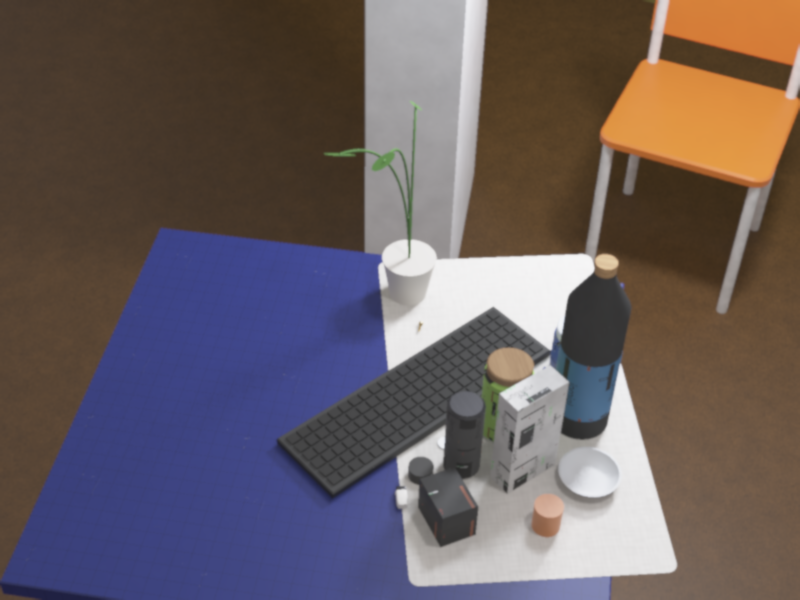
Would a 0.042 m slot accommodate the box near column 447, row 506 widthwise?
No.
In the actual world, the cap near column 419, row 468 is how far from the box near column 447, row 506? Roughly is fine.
About 0.1 m.
